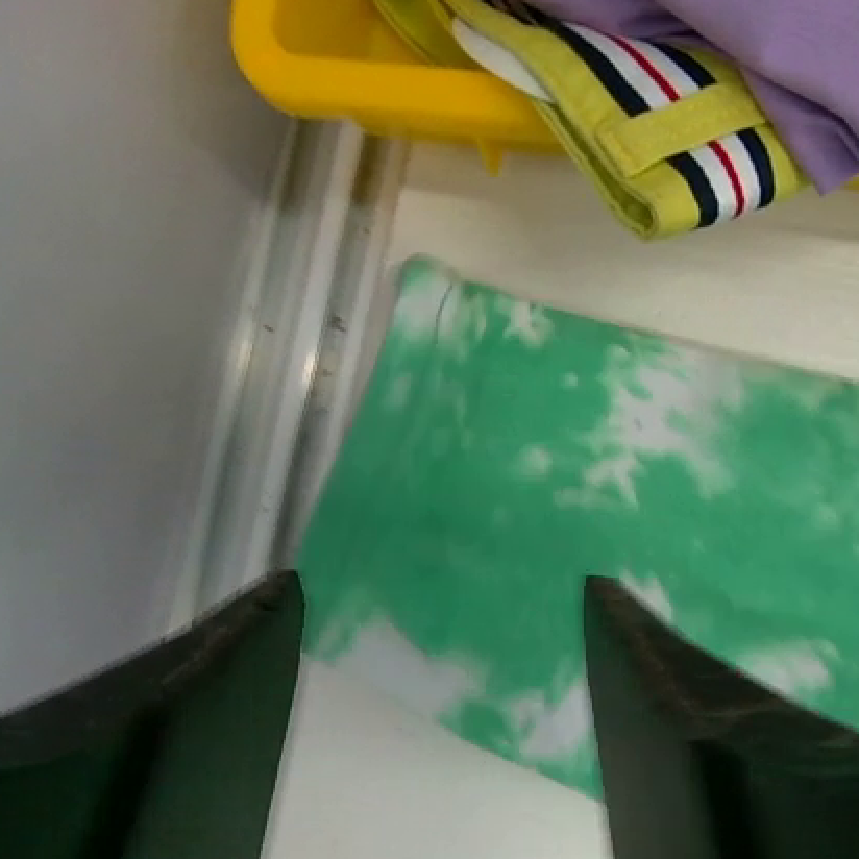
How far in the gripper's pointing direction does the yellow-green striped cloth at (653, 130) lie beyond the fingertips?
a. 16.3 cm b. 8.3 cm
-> b
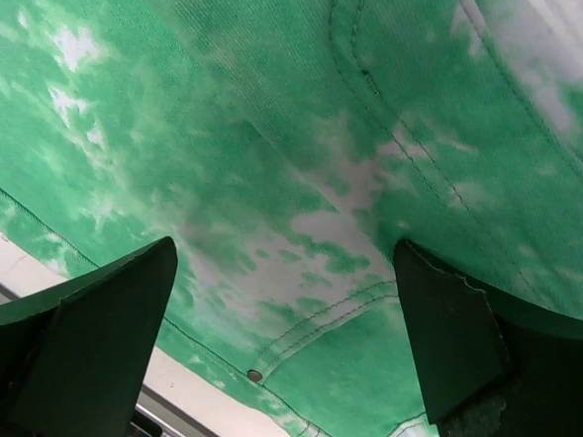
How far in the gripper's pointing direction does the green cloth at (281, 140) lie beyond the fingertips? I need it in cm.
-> 1.9 cm
